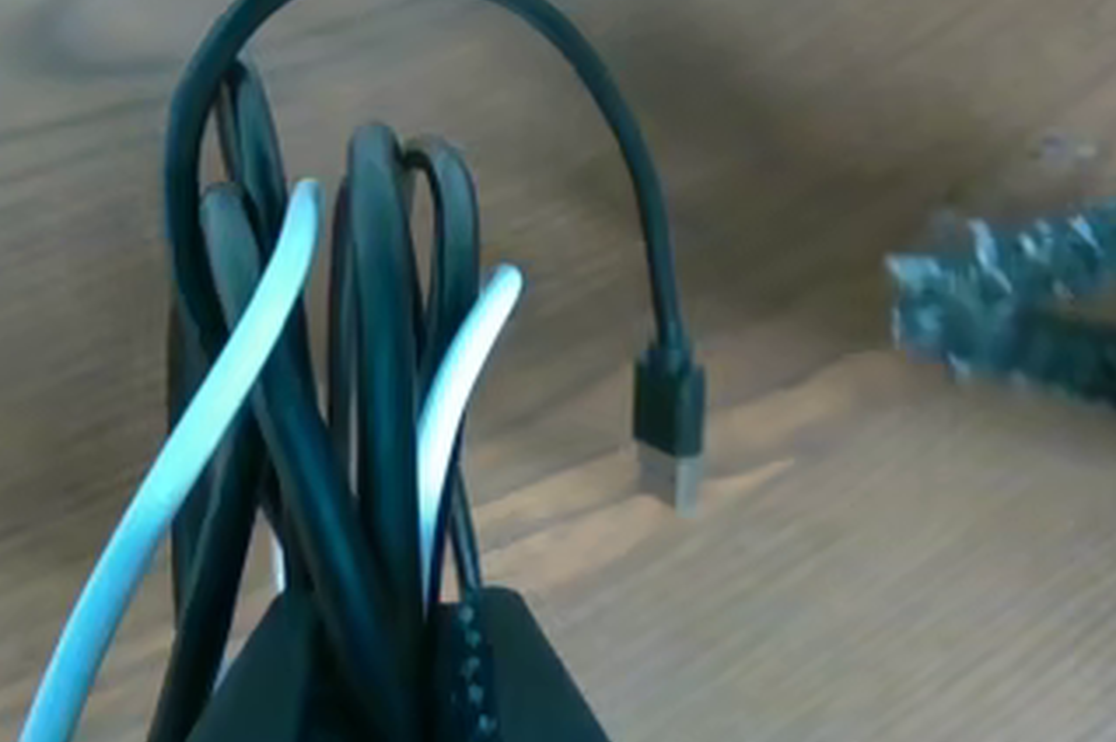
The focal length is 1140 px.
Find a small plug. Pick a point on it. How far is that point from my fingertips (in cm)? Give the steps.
Where the fingertips would meet: pixel (393, 655), depth ≈ 9.5 cm
Small plug: pixel (669, 379), depth ≈ 35.9 cm
Ahead = object depth - fingertip depth = 35.9 - 9.5 = 26.4 cm
Right of the fingertips ≈ 8.5 cm
Down from the fingertips ≈ 0.6 cm
Straight-line distance = sqrt(ahead^2 + right^2 + down^2) = sqrt(26.4^2 + 8.5^2 + 0.6^2) = 27.7 cm
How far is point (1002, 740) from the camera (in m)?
0.33
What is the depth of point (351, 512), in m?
0.09
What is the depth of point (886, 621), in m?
0.34
